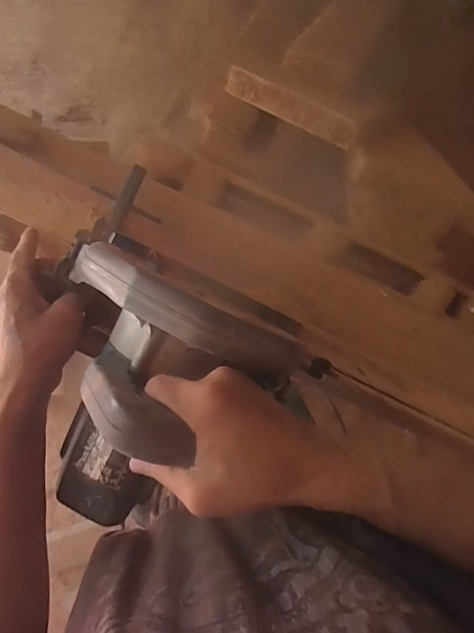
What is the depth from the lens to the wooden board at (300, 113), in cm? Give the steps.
Opposite edges: (227, 76), (355, 138)
Actual size parallel to the image plane ≈ 18.9 cm
Size in pixels = √((355 - 227)² + (138 - 76)²) = 142 px
Focal length ≈ 390 px
Distance from the camera = focal length × actual size / size in pixels = 390 × 18.9 / 142 = 51.9 cm
